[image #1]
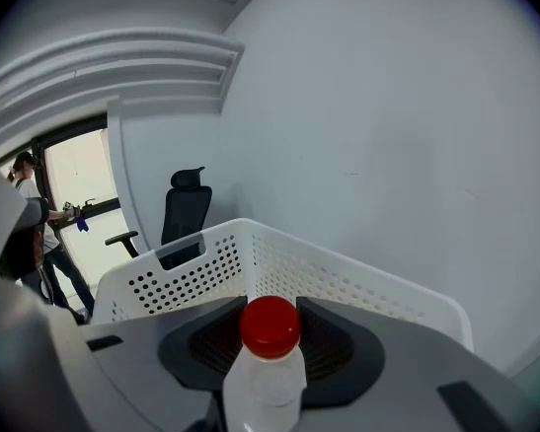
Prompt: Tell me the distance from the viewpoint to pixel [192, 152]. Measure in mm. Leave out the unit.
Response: 1449

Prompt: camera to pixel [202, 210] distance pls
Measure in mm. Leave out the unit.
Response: 1086

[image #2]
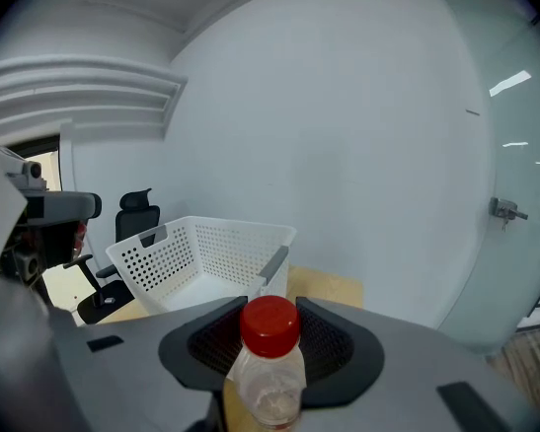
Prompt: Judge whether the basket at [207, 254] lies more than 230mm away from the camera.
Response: yes

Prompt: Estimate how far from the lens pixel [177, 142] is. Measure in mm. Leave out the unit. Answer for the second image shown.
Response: 1321

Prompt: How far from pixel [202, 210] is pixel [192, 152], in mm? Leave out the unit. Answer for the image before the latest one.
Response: 797

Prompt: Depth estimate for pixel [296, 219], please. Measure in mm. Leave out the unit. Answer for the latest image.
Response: 880

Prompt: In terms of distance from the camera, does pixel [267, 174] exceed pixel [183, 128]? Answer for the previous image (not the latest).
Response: no

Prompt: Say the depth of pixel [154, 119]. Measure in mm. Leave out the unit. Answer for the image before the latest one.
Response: 1109

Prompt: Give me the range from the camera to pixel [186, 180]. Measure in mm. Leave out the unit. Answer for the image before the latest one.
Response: 1173

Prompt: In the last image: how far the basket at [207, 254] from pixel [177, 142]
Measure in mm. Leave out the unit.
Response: 1441

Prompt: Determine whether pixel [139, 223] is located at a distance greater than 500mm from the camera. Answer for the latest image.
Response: yes

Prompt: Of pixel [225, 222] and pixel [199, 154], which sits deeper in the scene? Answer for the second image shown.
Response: pixel [199, 154]

